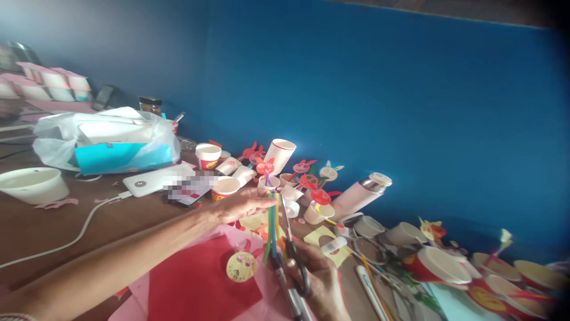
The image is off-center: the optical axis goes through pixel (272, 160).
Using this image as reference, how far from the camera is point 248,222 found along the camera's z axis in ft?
1.19

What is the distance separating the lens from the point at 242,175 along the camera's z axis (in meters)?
0.44

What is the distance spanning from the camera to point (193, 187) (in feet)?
1.24

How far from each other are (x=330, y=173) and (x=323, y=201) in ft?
0.39

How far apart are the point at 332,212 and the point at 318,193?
0.332 feet

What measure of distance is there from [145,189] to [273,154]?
0.34 m

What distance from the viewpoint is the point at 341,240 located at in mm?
305

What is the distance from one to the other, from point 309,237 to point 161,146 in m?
0.53

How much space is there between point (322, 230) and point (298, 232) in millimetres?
79

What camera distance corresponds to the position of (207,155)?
0.45 meters

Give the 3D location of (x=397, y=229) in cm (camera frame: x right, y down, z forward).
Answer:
(38.7, 28.6, 43.3)

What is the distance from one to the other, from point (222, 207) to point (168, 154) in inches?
13.47

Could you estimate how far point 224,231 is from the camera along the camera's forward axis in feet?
1.06

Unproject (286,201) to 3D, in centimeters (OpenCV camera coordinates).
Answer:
(2.6, 10.4, 26.7)

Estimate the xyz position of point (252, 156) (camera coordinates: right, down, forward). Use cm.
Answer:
(-7.1, -1.8, 48.5)

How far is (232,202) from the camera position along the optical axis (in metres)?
0.22

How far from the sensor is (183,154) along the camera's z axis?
549mm

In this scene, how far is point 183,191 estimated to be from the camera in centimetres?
36.1
